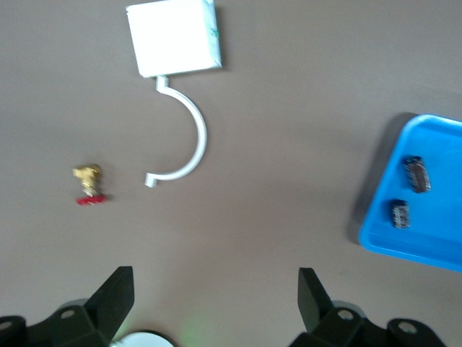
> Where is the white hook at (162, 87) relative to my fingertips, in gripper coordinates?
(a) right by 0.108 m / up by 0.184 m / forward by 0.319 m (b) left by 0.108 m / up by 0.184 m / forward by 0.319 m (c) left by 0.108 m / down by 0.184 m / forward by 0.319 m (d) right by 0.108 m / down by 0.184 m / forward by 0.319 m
b
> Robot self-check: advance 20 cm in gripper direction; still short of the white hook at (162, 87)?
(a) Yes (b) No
a
